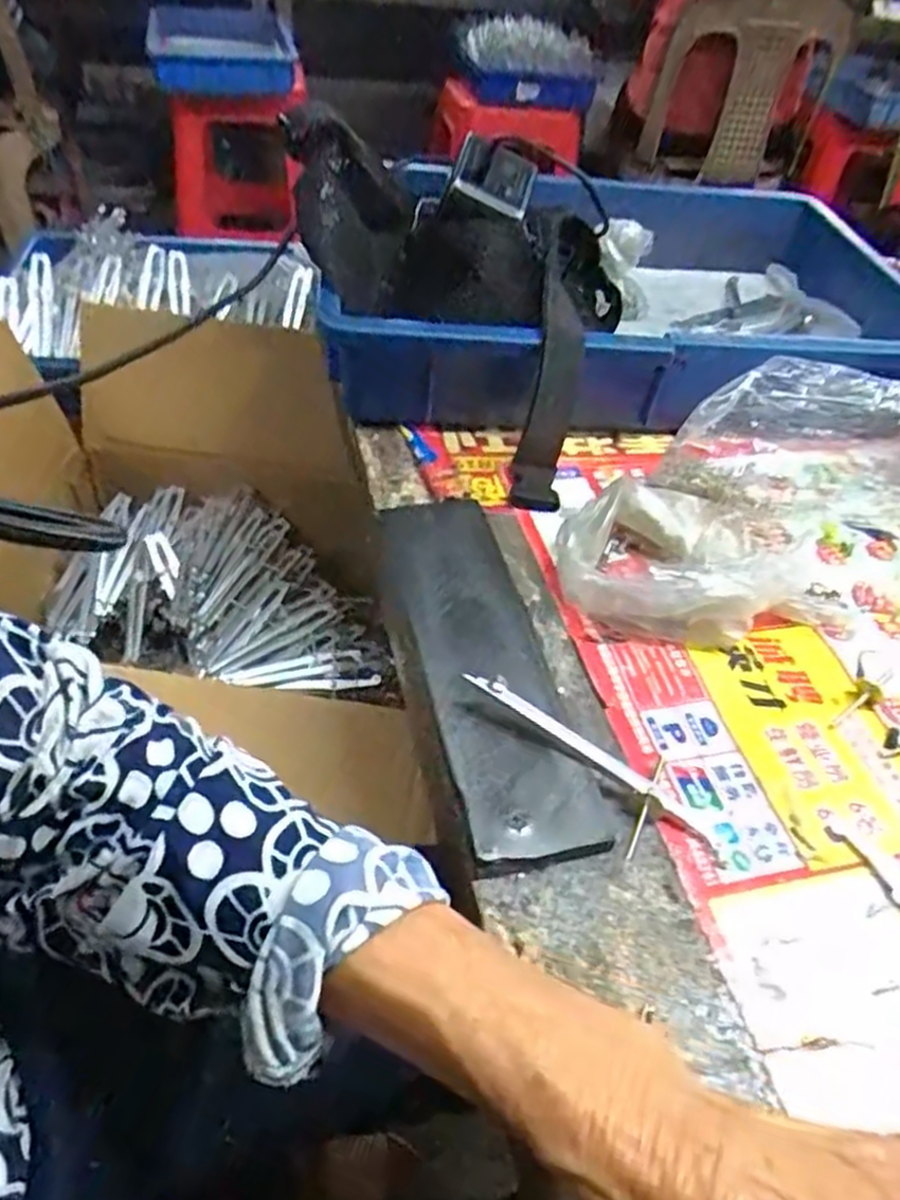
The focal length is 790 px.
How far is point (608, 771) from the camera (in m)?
0.331
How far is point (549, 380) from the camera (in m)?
0.485
